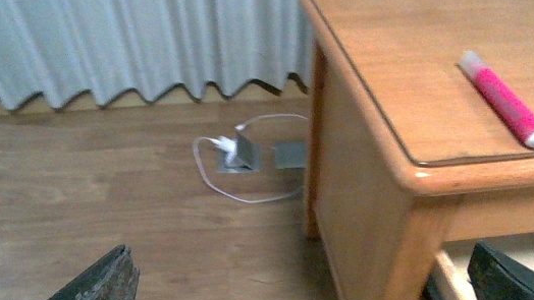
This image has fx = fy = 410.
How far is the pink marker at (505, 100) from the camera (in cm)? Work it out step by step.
Real size: about 1.8 cm
Edge pixels: (495, 110), (513, 93)
Apparent size = sqrt((513 - 495)^2 + (110 - 93)^2) = 25 px
Distance = focal length * real size / apparent size = 410 * 1.8 / 25 = 29.5 cm
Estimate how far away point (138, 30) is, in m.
1.282
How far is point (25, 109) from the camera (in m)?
1.438
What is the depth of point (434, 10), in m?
0.530
